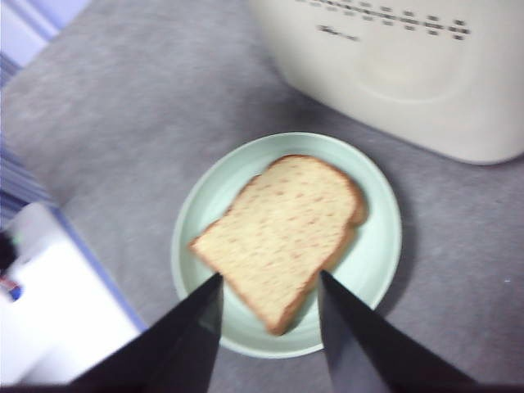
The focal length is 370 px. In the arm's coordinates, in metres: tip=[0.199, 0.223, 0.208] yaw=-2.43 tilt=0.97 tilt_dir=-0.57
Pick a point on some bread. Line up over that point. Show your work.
Bread: pixel (286, 229)
Where the gripper would land: (367, 358)
Error right in the picture ≈ -0.048 m
Error up in the picture ≈ 0.097 m
Picture right, in the arm's axes = (cos(yaw), sin(yaw)) = (cos(-2.43), sin(-2.43)) = (-0.757, -0.653)
Picture up, in the arm's axes = (-sin(yaw), cos(yaw)) = (0.653, -0.757)
Move = error right × picture right + error up × picture up = -0.048 × (-0.757, -0.653) + 0.097 × (0.653, -0.757) = (0.100, -0.042) m
Target = tip + move = (0.199, 0.223) + (0.100, -0.042) = (0.299, 0.181) m
Length of the move = √(0.100² + (-0.042)²) = 0.108 m
Lined up to begin with (within 0.02 m)? 0.108 ≥ 0.02, so no
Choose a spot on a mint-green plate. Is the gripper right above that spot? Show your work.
Mint-green plate: pixel (366, 268)
Where the gripper would land: (367, 358)
Error right in the picture ≈ 0.009 m
Error up in the picture ≈ 0.065 m
Picture right, in the arm's axes = (cos(yaw), sin(yaw)) = (cos(-2.43), sin(-2.43)) = (-0.757, -0.653)
Picture up, in the arm's axes = (-sin(yaw), cos(yaw)) = (0.653, -0.757)
Move = error right × picture right + error up × picture up = 0.009 × (-0.757, -0.653) + 0.065 × (0.653, -0.757) = (0.036, -0.055) m
Target = tip + move = (0.199, 0.223) + (0.036, -0.055) = (0.235, 0.168) m
Length of the move = √(0.036² + (-0.055)²) = 0.066 m
Lined up (within 0.02 m)? 0.066 ≥ 0.02, so no
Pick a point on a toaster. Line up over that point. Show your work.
Toaster: pixel (428, 73)
Where the gripper would land: (367, 358)
Error right in the picture ≈ 0.076 m
Error up in the picture ≈ 0.145 m
Picture right, in the arm's axes = (cos(yaw), sin(yaw)) = (cos(-2.43), sin(-2.43)) = (-0.757, -0.653)
Picture up, in the arm's axes = (-sin(yaw), cos(yaw)) = (0.653, -0.757)
Move = error right × picture right + error up × picture up = 0.076 × (-0.757, -0.653) + 0.145 × (0.653, -0.757) = (0.037, -0.159) m
Target = tip + move = (0.199, 0.223) + (0.037, -0.159) = (0.236, 0.064) m
Length of the move = √(0.037² + (-0.159)²) = 0.163 m
Lined up to begin with (within 0.02 m)? 0.163 ≥ 0.02, so no
